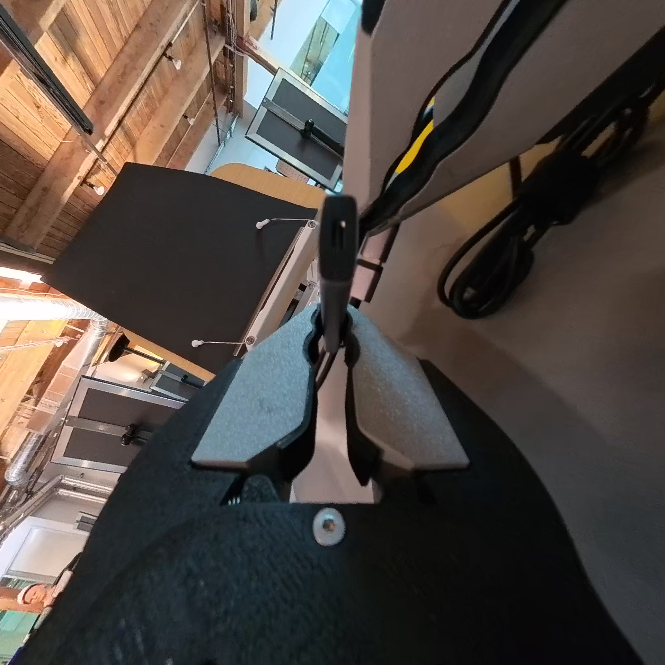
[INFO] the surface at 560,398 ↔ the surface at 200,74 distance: 22.2ft
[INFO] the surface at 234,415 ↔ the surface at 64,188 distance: 15.6ft
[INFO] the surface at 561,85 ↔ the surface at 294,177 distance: 10.1ft
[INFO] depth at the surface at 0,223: 9.9ft
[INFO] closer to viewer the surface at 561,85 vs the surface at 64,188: the surface at 561,85
